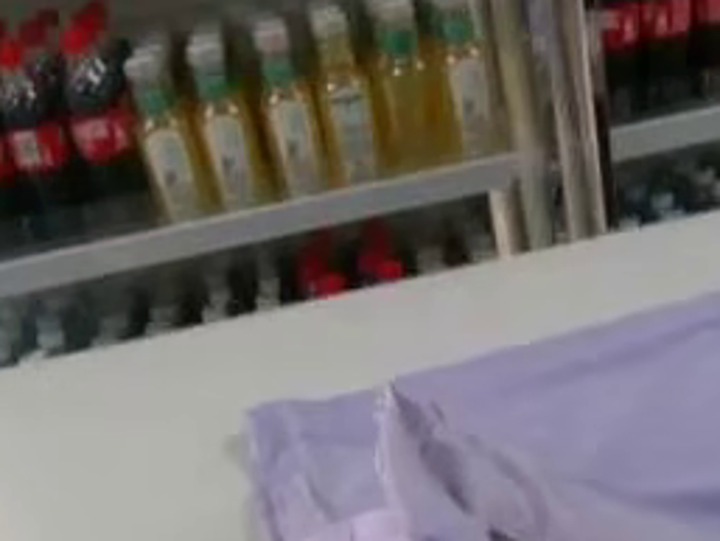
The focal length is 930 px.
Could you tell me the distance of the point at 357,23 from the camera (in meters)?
1.148

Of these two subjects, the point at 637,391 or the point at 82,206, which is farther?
the point at 82,206

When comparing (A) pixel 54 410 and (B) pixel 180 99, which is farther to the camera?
(B) pixel 180 99

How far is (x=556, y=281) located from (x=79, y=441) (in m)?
0.291

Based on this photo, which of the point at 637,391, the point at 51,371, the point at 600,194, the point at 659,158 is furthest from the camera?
the point at 659,158

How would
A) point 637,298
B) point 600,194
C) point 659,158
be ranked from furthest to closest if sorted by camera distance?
point 659,158 > point 600,194 > point 637,298

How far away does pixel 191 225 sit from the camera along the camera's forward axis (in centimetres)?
110.4

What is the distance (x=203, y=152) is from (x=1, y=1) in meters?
0.473

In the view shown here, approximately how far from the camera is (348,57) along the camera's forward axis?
43.07 inches

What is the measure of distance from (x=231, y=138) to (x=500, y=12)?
34.1 centimetres

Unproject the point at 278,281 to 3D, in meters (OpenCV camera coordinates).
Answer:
(-0.110, 0.017, 1.292)

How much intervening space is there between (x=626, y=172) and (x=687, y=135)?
24.2cm

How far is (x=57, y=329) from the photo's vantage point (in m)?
1.260

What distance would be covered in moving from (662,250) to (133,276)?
3.075ft

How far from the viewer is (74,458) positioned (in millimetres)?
481

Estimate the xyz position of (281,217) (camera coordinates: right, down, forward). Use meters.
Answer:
(-0.090, -0.061, 1.110)

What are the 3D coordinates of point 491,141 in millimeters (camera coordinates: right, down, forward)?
(161, -154, 1124)

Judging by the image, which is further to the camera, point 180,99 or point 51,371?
point 180,99

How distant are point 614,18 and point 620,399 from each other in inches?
31.73

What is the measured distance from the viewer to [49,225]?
111.6 cm

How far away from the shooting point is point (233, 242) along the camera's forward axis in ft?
3.675

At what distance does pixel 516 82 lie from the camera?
1071 millimetres

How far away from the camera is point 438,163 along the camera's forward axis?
44.88 inches
